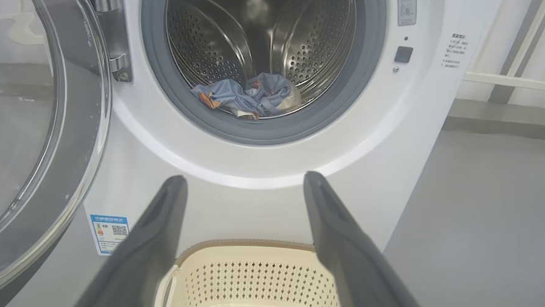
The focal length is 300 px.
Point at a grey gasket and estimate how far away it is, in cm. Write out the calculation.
Pixel: (156, 36)
Endpoints: (141, 28), (383, 28)
Size in the image = 383 − 141 = 242 px
Real size ≈ 32.6 cm
Distance = focal length × real size ÷ size in the image = 300 × 32.6 ÷ 242 = 40.4 cm
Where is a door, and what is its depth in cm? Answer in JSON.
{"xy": [72, 97], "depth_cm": 29.4}
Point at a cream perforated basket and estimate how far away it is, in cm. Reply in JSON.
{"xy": [254, 282], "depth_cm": 55.7}
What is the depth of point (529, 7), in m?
1.25
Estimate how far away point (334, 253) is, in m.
0.07
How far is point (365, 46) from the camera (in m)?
0.42
